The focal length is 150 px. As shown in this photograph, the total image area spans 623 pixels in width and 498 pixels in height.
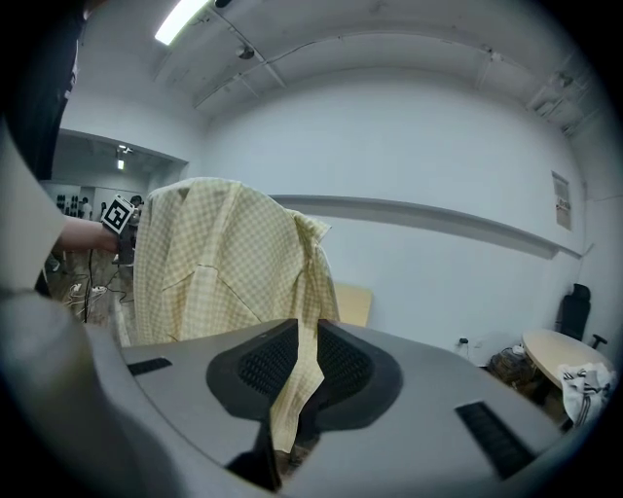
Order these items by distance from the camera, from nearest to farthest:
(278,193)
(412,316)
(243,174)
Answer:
(412,316) → (278,193) → (243,174)

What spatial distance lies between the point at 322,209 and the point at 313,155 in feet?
1.731

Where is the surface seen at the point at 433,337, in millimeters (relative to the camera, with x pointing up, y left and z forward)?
(-810, -1114, 1000)

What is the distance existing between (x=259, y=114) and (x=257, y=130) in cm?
29.2

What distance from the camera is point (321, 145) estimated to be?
1209mm

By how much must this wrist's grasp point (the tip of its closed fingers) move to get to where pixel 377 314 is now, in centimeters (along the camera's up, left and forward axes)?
(-54.6, -59.9, 110.3)

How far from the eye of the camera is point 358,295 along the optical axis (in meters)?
1.078

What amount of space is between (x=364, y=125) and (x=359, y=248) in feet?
3.605

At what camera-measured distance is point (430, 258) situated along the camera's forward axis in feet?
3.306

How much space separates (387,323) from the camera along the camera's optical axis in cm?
117.4

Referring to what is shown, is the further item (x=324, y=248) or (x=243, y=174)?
(x=243, y=174)

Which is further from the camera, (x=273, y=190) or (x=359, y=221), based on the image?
(x=273, y=190)

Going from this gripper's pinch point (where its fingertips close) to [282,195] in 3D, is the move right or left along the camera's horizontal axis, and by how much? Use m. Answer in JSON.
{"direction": "left", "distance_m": 0.282}

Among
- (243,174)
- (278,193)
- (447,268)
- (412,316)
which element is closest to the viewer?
(447,268)

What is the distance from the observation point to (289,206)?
149.8 cm

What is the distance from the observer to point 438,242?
975mm

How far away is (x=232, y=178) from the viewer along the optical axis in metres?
1.718

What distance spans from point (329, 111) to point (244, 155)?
3.737 ft

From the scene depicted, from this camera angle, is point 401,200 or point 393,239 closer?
point 401,200

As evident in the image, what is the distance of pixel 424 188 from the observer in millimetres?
909

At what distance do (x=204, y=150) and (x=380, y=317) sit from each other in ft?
11.796

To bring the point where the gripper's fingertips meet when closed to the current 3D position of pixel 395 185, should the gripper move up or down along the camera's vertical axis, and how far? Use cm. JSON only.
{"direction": "up", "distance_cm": 54.0}

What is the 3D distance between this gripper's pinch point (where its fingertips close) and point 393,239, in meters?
1.230

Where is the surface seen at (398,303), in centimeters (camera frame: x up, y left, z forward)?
(-48.1, -75.3, 113.1)

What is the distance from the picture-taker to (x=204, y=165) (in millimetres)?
2019

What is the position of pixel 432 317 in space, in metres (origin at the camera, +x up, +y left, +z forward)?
(-0.603, -1.055, 1.007)

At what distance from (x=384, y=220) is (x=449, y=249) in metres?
0.593
